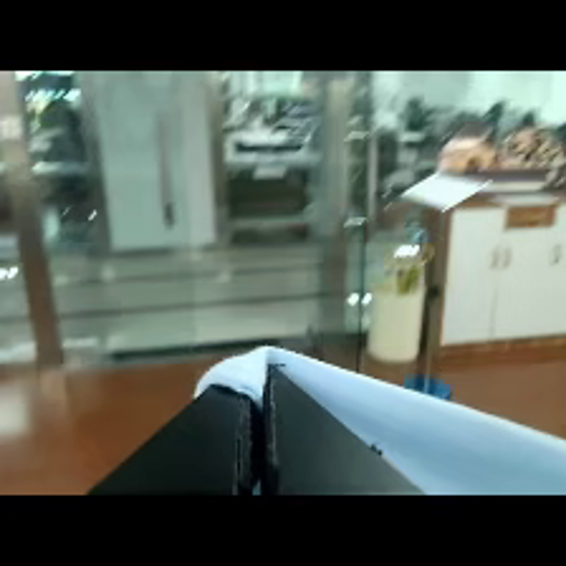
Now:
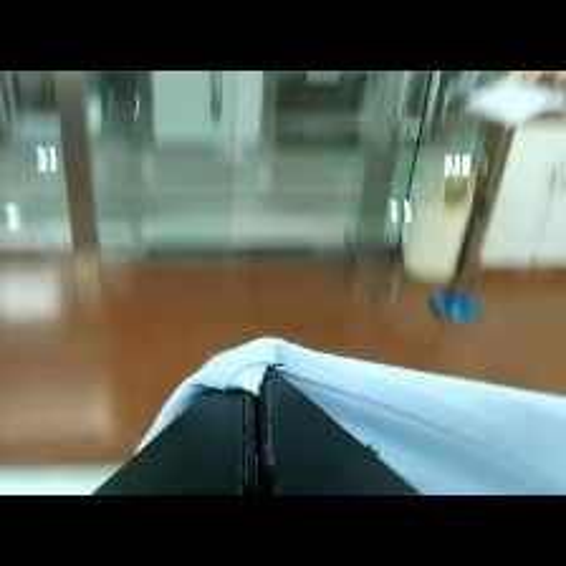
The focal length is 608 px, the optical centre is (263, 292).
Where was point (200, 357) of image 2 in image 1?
hidden
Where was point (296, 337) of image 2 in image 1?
hidden
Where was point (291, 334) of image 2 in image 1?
hidden
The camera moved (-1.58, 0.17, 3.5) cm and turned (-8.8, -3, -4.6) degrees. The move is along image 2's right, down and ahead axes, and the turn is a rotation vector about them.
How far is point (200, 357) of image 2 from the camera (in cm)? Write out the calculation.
Match in image 1: hidden, so can't triangulate
Depth by eye ≈ 189.0 cm
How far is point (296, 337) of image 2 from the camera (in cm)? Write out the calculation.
Match in image 1: hidden, so can't triangulate
Depth by eye ≈ 202.4 cm
